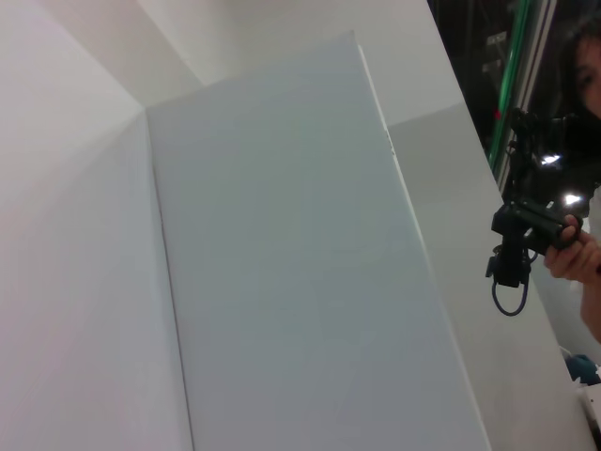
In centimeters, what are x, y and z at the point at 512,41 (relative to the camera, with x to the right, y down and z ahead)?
(187.4, -161.5, 497.3)

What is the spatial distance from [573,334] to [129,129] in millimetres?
1768

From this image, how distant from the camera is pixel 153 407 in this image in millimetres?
752

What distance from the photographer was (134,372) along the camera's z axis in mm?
732

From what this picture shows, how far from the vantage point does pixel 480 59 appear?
5586 mm

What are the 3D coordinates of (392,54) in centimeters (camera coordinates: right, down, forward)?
(36.5, -65.3, 215.2)

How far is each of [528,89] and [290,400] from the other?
5.01 m

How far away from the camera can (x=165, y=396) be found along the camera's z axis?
0.79m

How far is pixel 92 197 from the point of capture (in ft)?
2.47

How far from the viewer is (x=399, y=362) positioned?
78.7 centimetres

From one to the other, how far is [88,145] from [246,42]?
5.438ft

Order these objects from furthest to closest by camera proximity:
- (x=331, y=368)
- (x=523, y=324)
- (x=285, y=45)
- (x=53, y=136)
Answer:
(x=285, y=45)
(x=523, y=324)
(x=331, y=368)
(x=53, y=136)

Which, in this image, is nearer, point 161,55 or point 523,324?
point 161,55

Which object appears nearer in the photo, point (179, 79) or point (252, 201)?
point (252, 201)

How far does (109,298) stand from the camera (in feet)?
2.37

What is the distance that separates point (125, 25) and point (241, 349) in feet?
2.20

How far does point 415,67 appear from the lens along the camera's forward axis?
6.942 ft

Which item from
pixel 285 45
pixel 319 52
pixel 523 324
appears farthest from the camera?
pixel 285 45

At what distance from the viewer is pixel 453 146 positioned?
6.547ft

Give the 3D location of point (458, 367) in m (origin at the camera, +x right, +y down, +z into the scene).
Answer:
(0.219, 0.186, 0.770)

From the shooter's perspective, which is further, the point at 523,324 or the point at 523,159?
the point at 523,324

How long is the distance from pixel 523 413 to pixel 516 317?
0.29 meters

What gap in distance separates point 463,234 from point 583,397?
595mm
